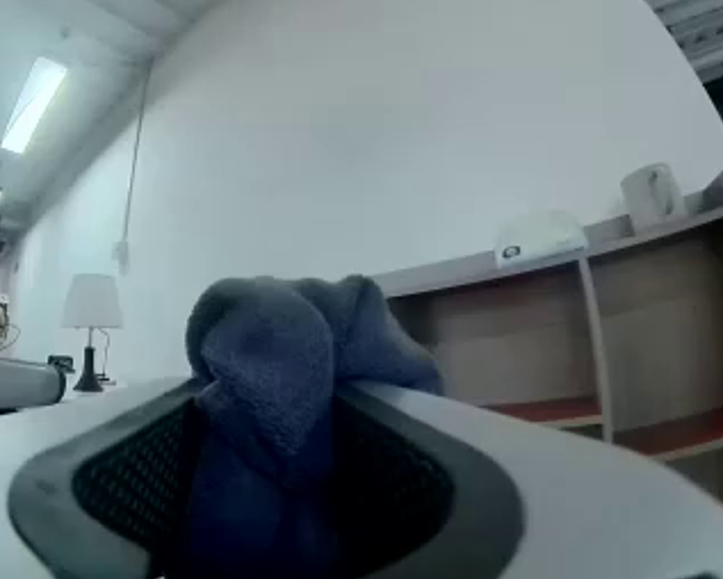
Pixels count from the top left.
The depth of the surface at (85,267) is 165.3 centimetres.
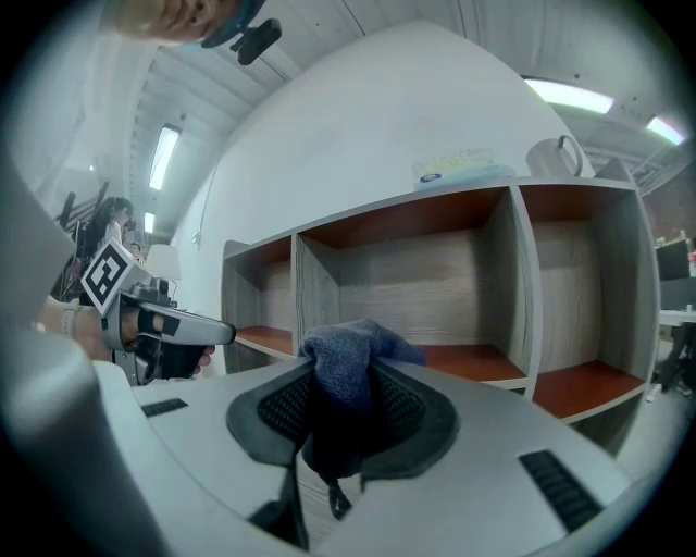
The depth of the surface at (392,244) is 31.7 centimetres.
